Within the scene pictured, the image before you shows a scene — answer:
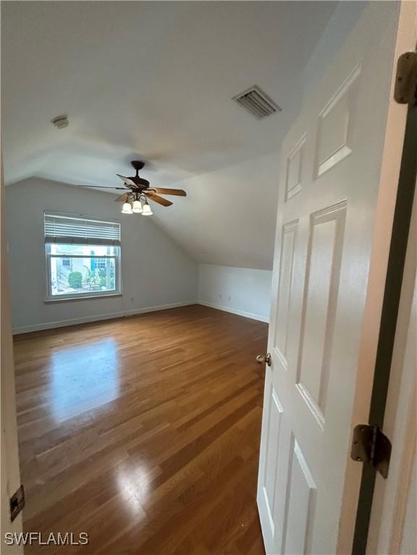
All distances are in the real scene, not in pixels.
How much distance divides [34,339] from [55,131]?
3.08m

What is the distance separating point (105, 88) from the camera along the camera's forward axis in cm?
139

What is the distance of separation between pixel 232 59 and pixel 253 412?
2.58 metres

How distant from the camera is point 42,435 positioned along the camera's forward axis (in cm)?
174

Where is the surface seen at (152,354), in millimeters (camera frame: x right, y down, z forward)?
(-787, 1082, 3158)

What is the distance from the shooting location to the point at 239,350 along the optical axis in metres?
3.39

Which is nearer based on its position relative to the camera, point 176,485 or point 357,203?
point 357,203

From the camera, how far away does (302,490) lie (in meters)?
0.71

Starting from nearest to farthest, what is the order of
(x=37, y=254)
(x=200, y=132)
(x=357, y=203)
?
1. (x=357, y=203)
2. (x=200, y=132)
3. (x=37, y=254)

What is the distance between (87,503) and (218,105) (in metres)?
2.67

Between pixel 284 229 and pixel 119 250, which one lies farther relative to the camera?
pixel 119 250

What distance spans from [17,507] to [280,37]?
1968 millimetres

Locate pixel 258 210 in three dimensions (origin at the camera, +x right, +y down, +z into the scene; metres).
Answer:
(0.71, -0.96, 3.21)

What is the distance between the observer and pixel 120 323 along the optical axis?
441 cm

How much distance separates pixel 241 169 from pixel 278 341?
7.50ft

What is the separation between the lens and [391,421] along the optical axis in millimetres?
435

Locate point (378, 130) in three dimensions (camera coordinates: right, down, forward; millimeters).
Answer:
(332, -287, 438)

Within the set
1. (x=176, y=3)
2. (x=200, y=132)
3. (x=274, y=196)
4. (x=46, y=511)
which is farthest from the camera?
(x=274, y=196)

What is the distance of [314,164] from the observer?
2.43ft

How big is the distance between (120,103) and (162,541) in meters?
2.64

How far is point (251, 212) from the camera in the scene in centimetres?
333

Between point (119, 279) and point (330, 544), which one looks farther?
point (119, 279)

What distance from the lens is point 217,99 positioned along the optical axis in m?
1.58
